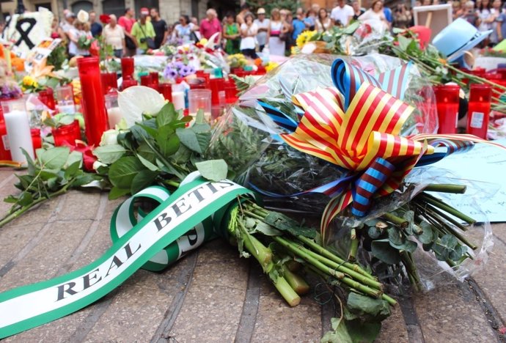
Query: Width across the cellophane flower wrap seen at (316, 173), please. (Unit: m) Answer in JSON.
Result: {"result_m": 0.328}
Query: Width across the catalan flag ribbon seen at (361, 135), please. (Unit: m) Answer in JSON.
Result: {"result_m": 0.265}
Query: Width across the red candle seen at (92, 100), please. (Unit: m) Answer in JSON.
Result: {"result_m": 0.051}
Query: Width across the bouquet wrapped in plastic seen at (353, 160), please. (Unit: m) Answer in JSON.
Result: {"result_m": 0.287}
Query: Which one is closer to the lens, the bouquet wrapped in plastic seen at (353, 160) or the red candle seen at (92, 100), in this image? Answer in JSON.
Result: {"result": "bouquet wrapped in plastic"}
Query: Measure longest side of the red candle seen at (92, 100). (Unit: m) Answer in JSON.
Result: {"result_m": 0.219}
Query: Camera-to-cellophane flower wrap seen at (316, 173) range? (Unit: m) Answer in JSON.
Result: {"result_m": 1.113}
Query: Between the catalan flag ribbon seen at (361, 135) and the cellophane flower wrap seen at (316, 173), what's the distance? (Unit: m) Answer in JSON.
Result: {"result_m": 0.130}
